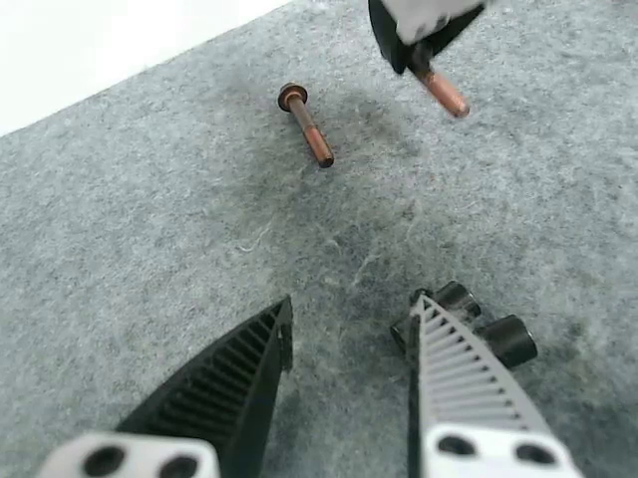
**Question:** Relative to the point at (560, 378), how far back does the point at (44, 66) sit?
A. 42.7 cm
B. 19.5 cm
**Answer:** B.

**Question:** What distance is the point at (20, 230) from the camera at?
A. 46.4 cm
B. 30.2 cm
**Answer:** B.

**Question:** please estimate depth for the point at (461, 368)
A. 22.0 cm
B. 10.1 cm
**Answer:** B.

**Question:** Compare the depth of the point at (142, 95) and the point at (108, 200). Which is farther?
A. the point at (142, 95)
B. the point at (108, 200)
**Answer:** A.

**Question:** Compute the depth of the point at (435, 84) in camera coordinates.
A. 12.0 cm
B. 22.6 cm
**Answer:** B.

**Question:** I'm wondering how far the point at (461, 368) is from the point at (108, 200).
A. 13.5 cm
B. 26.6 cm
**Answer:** B.

